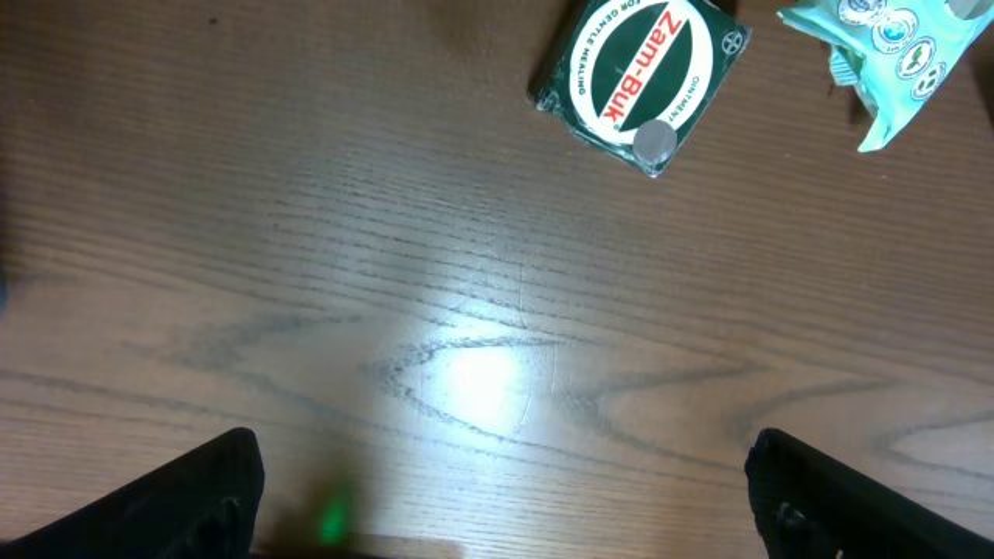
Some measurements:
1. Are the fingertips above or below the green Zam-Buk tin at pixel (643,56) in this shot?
The fingertips appear below the green Zam-Buk tin at pixel (643,56) in the shot.
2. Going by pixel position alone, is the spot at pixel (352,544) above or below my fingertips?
The spot at pixel (352,544) appears below the fingertips in the image.
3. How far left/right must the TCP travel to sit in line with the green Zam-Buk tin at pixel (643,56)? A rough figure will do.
That's 0.05 m to the right.
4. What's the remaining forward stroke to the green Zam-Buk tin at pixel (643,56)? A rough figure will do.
Approximately 0.13 m.
